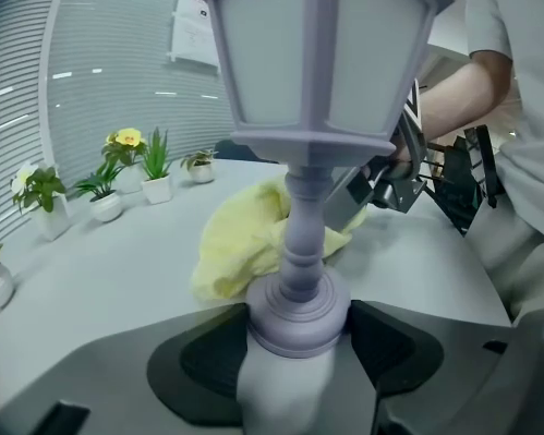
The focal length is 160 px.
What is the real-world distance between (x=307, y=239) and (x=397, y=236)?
0.192m

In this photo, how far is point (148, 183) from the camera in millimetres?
265

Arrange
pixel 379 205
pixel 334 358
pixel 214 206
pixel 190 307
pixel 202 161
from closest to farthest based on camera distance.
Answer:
1. pixel 334 358
2. pixel 190 307
3. pixel 379 205
4. pixel 214 206
5. pixel 202 161

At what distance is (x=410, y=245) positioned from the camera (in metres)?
0.161

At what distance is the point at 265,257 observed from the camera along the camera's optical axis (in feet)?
0.332

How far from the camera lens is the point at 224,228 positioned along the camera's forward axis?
0.347ft

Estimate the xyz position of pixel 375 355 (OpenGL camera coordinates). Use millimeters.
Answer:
(45, -65, -52)

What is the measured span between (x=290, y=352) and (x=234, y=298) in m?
0.059

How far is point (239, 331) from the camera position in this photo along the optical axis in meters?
0.076

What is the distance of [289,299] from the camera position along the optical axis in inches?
3.43

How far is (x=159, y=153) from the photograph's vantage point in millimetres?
265

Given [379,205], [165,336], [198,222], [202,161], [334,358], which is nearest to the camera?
[165,336]

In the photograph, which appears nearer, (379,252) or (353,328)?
(353,328)

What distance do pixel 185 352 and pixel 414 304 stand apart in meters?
0.157

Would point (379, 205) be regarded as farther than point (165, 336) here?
Yes

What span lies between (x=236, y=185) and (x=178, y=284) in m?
0.266

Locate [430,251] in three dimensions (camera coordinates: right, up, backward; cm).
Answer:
(19.7, -4.3, -14.7)

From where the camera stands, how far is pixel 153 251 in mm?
172

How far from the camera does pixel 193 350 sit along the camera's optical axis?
46 mm

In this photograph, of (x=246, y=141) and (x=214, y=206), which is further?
(x=214, y=206)

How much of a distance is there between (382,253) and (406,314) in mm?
124

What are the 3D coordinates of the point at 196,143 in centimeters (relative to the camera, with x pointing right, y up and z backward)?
(-42.8, 41.0, -86.0)
